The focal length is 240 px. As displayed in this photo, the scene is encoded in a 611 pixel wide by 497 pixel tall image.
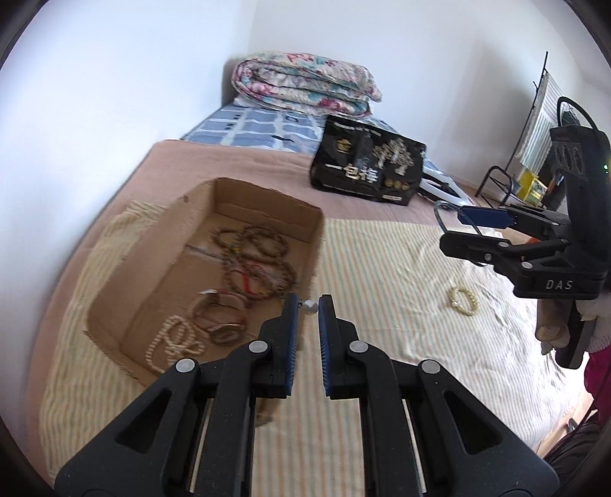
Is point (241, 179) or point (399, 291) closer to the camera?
point (399, 291)

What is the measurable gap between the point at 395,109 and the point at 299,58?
930 mm

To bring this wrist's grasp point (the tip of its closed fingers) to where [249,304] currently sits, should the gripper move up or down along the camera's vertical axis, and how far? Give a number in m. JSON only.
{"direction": "down", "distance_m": 0.033}

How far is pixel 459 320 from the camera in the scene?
11.16 inches

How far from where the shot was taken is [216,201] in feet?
1.066

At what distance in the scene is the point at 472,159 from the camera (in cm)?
171.7

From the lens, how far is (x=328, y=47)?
114.6 cm

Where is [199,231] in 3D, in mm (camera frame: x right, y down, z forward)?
(-144, -13, 297)

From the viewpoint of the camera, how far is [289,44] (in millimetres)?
1120

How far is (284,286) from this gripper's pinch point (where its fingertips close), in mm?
138

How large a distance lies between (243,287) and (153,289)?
107 mm

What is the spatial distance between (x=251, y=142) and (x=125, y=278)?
1.798ft

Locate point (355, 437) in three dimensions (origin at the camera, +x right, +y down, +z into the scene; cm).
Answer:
(4.7, 18.4, 16.0)

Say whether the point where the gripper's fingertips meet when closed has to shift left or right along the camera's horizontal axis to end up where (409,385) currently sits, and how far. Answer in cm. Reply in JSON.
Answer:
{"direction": "right", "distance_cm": 3.4}

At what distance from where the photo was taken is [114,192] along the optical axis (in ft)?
1.102

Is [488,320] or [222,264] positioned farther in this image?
[488,320]

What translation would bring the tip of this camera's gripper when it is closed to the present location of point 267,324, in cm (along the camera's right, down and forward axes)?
(-1.7, 0.2, -3.2)

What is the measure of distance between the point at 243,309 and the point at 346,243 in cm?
19.7

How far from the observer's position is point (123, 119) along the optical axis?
302mm

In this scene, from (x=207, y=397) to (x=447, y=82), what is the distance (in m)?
2.098

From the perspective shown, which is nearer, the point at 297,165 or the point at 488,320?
the point at 488,320

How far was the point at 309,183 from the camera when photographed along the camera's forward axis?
47.8 cm

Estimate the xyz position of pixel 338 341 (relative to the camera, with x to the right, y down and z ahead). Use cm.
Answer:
(1.2, 3.8, 8.3)

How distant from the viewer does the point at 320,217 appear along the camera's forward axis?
300 millimetres

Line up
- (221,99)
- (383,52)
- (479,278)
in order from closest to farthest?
(479,278)
(221,99)
(383,52)

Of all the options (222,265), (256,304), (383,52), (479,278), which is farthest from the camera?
(383,52)

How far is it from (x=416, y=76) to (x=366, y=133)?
147.5 centimetres
